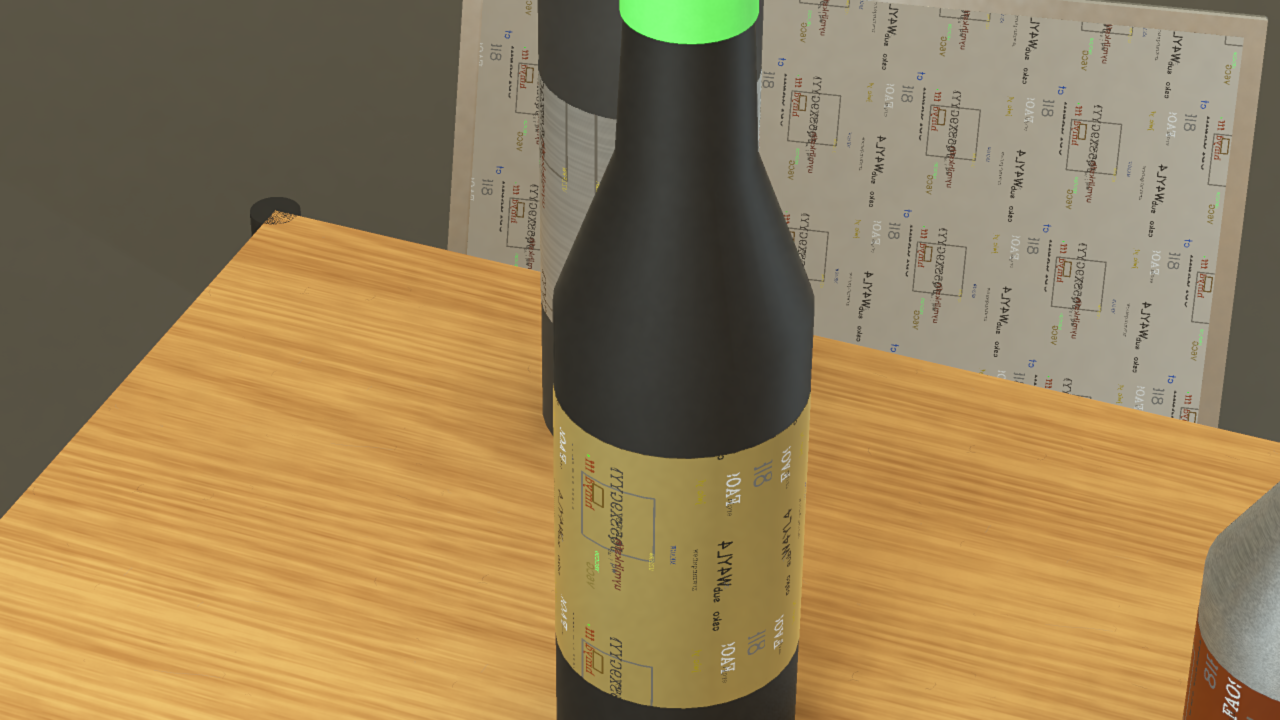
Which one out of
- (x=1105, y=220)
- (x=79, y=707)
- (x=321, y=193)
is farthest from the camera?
(x=321, y=193)

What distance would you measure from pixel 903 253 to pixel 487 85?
19.5 centimetres

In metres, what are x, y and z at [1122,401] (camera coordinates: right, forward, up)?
(0.209, 1.412, -0.018)

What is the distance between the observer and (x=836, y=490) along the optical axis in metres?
0.913

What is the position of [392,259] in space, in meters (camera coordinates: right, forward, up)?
(-0.076, 1.005, 0.031)

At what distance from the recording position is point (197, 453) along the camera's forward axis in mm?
925

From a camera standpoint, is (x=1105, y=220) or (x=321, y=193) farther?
(x=321, y=193)

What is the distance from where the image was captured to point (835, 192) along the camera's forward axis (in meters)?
1.411

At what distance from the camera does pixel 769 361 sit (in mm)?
728

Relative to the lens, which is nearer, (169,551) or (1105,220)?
(169,551)

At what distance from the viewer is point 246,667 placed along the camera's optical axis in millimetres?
851

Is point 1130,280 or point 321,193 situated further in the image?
point 321,193

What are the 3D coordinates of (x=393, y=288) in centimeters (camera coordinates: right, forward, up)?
(-7.5, 99.2, 2.2)

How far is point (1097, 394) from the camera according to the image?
1413 millimetres

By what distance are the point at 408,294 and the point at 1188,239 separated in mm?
504

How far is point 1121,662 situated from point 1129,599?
0.086 ft

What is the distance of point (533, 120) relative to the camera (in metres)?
1.426

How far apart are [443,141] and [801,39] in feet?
1.054

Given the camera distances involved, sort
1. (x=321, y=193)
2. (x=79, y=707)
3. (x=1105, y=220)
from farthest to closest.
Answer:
1. (x=321, y=193)
2. (x=1105, y=220)
3. (x=79, y=707)

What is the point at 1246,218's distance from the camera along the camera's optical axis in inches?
63.68

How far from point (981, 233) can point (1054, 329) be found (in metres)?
0.052

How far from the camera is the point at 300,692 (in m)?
0.843

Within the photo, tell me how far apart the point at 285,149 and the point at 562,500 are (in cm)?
92.2
